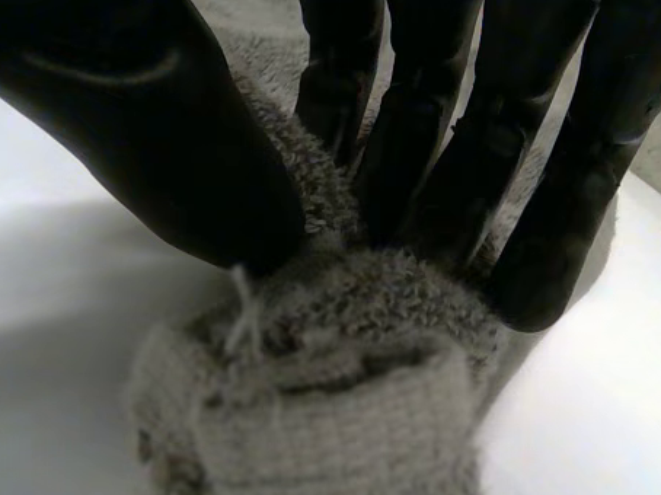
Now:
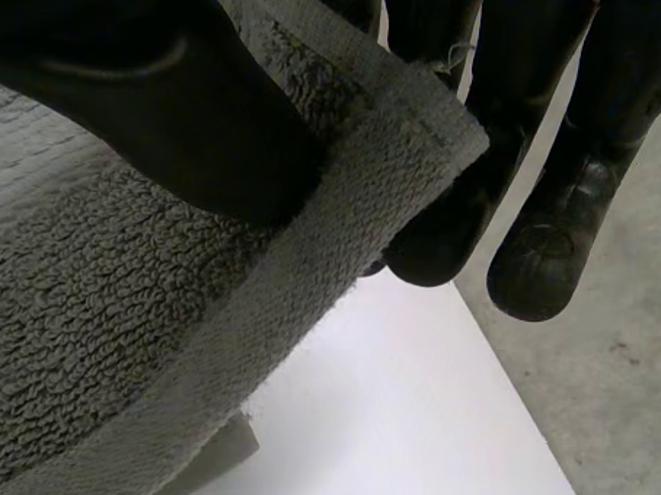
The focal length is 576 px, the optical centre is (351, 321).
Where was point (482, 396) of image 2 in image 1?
out of view
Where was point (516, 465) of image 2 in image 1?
out of view
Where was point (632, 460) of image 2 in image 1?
out of view
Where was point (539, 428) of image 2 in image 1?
out of view
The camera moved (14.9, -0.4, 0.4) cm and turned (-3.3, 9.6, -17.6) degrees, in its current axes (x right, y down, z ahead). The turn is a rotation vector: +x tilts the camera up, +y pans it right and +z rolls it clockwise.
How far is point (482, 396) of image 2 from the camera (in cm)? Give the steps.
In image 1: out of view, so can't triangulate
Depth ~ 50.7 cm
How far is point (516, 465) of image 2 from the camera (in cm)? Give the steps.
In image 1: out of view, so can't triangulate
Depth ~ 49.4 cm
